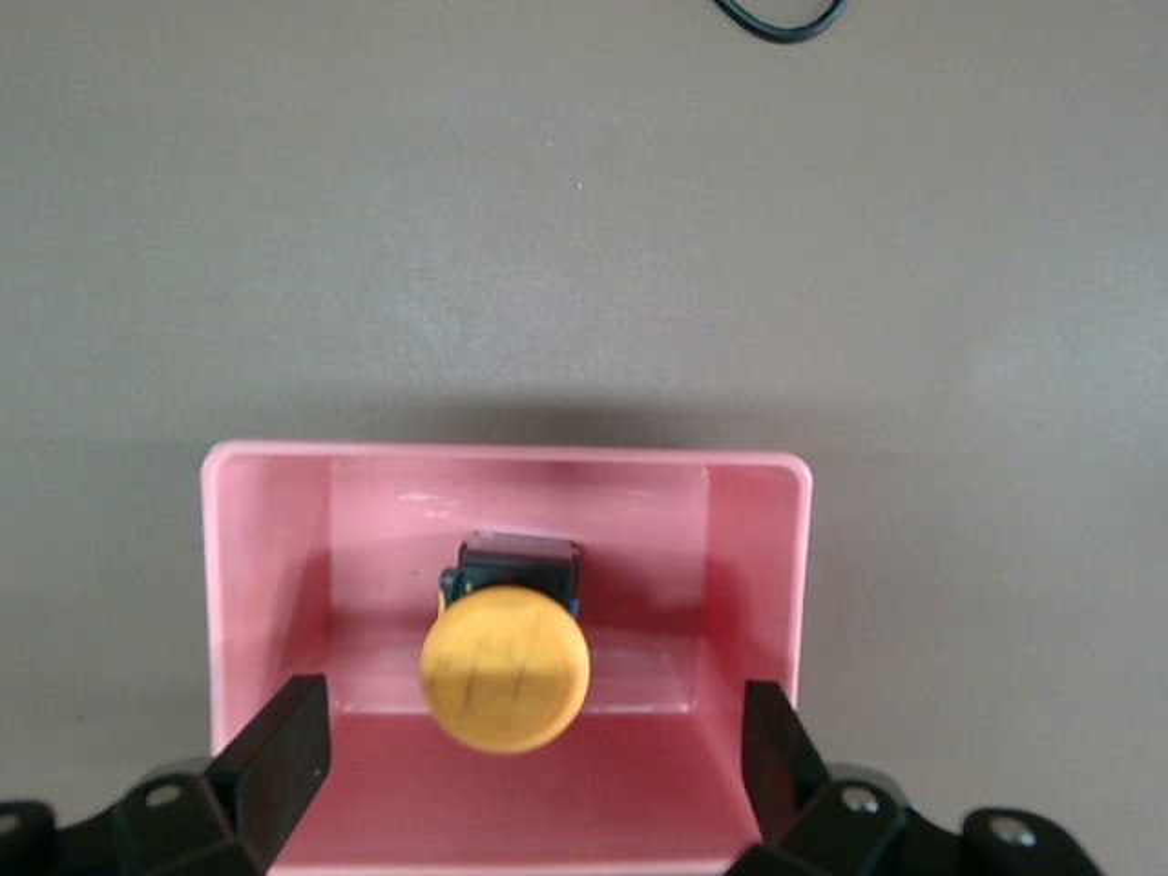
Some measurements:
Wider than 0.063 m? I mean the yellow cap at (504,652). Answer yes or no.
no
Checking: how far is the shallow pink plastic tray at (331,537) from my camera right now?
0.232 m
